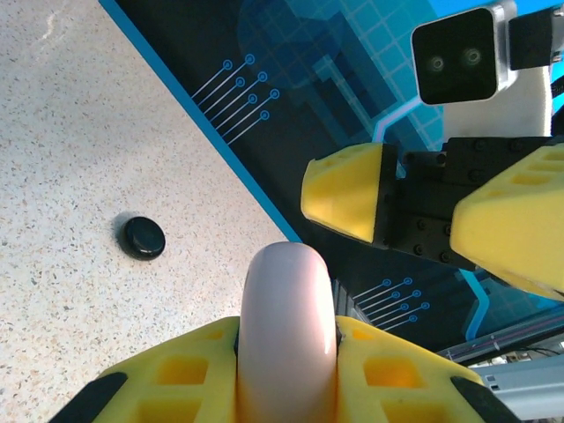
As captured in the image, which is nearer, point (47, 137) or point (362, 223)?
point (362, 223)

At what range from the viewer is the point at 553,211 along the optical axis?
9.5 centimetres

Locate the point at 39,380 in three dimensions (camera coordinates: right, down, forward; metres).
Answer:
(-0.169, 0.118, 0.236)

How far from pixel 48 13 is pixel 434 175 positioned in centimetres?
51.2

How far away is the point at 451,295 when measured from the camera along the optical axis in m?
0.710

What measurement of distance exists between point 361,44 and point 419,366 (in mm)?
588

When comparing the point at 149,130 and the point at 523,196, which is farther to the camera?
the point at 149,130

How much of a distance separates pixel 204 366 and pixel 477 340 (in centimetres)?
83.5

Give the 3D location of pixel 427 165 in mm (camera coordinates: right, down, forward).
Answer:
(85, -27, 200)

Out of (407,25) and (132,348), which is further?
(407,25)

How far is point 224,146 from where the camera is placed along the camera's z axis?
66.1 cm

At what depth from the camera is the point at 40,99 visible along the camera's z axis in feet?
1.180

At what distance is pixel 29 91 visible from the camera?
354mm

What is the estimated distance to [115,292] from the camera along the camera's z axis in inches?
12.42

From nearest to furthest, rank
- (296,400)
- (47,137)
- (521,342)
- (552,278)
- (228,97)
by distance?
(296,400) < (552,278) < (47,137) < (228,97) < (521,342)

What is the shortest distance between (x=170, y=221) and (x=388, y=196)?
0.301 metres

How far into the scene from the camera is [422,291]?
0.719 metres

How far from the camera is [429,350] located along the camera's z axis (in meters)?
0.777

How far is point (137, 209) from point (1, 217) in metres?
0.135

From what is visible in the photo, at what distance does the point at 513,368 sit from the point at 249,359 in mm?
451

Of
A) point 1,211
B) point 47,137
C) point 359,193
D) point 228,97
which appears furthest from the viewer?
point 228,97

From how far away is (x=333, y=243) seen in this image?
71.6 centimetres

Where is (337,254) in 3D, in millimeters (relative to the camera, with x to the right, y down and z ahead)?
(116, 91, 723)
